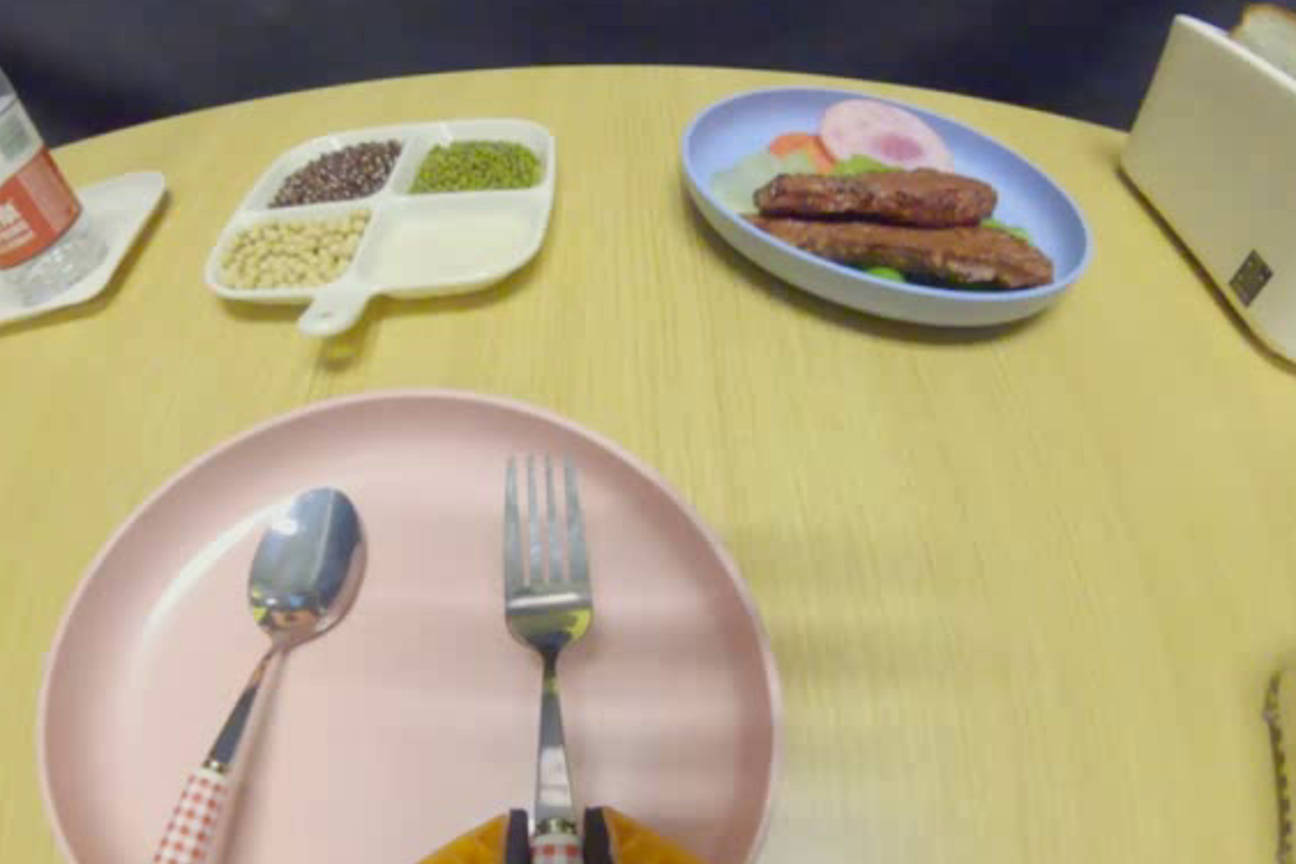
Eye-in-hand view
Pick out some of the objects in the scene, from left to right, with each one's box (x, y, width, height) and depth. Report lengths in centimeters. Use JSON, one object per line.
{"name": "white divided tray", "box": [205, 120, 351, 216], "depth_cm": 31.2}
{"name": "blue plate", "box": [683, 85, 408, 242], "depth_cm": 35.3}
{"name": "grilled sausage", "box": [752, 214, 302, 74], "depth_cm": 26.0}
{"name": "grilled sausage", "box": [754, 168, 242, 60], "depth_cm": 27.5}

